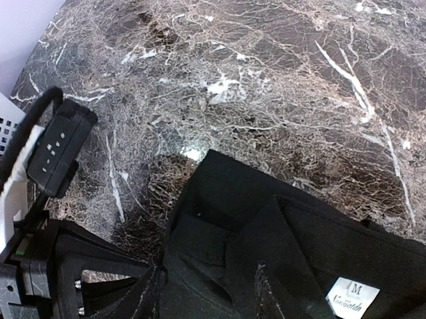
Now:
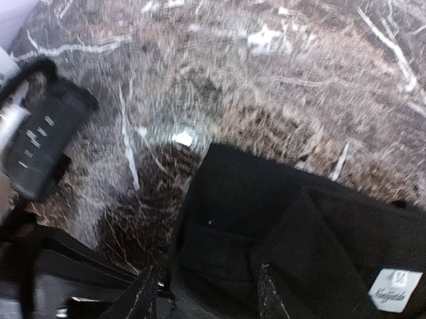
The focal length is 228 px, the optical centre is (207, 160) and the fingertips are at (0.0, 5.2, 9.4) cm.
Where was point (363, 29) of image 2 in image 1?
[319, 65]
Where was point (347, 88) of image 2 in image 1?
[297, 128]
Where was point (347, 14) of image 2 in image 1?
[303, 51]
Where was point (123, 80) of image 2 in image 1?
[108, 129]
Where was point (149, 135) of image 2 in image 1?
[130, 179]
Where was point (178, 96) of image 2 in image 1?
[150, 146]
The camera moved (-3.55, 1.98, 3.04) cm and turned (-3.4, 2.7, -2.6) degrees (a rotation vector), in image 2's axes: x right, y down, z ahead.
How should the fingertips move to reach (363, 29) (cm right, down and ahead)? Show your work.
In image 1: (319, 65)
Lens distortion: too large to triangulate
Estimated depth ≈ 13.0 cm
Right of the camera ≈ 12.4 cm
Down from the camera ≈ -10.3 cm
Offset = (right, down, depth) − fingertips = (12.4, -10.3, 13.0) − (0.0, 5.2, 9.4) = (12.4, -15.5, 3.6) cm
Would closing now pinch that exact spot? no
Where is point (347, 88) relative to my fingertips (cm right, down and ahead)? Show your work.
In image 1: (297, 128)
Lens distortion: too large to triangulate
Estimated depth ≈ 13.0 cm
Right of the camera ≈ 9.5 cm
Down from the camera ≈ -4.9 cm
Offset = (right, down, depth) − fingertips = (9.5, -4.9, 13.0) − (0.0, 5.2, 9.4) = (9.5, -10.1, 3.6) cm
Would closing now pinch that exact spot? no
